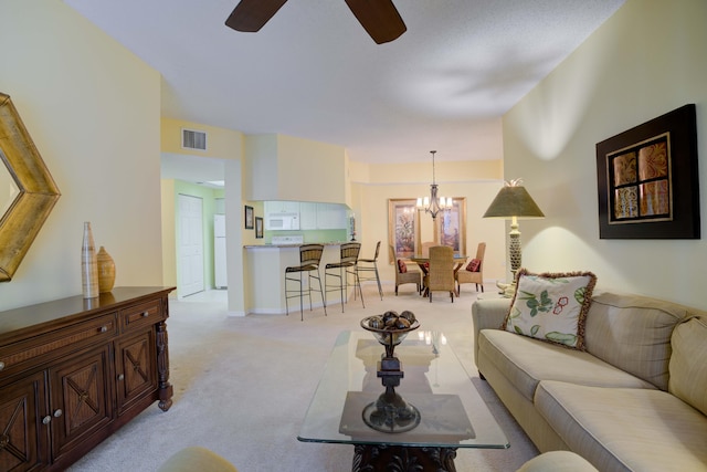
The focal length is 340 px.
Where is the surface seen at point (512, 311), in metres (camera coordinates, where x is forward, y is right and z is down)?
(2.35, 1.10, 0.52)

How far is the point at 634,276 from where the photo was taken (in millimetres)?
2154

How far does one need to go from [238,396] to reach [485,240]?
6366 millimetres

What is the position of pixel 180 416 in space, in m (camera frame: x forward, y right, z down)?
(2.21, -1.13, 1.17)

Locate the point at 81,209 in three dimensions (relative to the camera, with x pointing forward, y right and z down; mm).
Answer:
(2174, -1746, -170)

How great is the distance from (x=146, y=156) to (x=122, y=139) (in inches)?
10.3

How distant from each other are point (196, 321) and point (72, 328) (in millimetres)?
3199

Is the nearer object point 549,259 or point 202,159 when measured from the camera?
point 549,259

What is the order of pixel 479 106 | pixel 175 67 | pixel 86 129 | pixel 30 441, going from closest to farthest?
pixel 30 441 → pixel 86 129 → pixel 175 67 → pixel 479 106

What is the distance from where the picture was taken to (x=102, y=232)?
92.1 inches

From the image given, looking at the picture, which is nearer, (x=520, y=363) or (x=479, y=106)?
(x=520, y=363)

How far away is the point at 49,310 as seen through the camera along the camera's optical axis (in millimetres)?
1715

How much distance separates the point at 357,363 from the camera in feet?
6.51

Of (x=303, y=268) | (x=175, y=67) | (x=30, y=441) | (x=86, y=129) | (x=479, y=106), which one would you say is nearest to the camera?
(x=30, y=441)

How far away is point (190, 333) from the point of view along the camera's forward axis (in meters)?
4.07

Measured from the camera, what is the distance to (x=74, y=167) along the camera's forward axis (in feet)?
7.00

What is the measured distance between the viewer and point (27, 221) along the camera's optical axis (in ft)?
5.85

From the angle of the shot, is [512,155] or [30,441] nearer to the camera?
[30,441]

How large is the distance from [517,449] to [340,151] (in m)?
4.82

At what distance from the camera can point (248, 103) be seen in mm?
3721

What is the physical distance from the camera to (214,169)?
17.6 ft

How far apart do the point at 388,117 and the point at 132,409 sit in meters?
3.81

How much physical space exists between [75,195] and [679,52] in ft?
11.7
